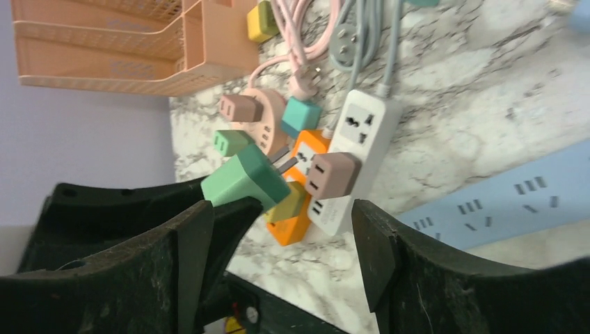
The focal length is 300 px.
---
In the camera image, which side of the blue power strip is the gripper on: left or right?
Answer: Left
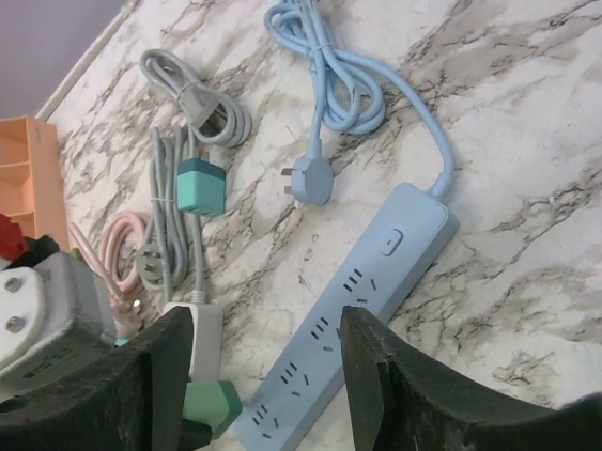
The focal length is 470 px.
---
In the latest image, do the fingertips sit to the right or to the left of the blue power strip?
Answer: Left
